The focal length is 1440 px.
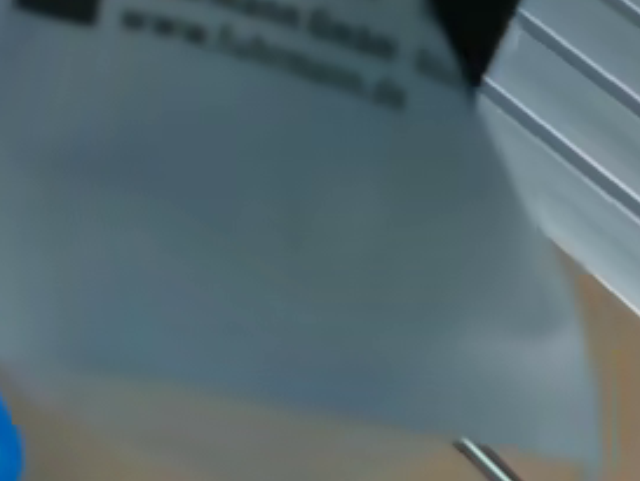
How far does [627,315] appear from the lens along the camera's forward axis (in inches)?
17.36

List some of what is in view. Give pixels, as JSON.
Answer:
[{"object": "medical equipment", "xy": [186, 242]}]

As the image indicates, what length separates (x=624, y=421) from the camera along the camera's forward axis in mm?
413

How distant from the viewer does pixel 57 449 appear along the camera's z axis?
362mm

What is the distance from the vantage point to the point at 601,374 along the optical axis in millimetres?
423

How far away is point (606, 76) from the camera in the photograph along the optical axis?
1.707 feet
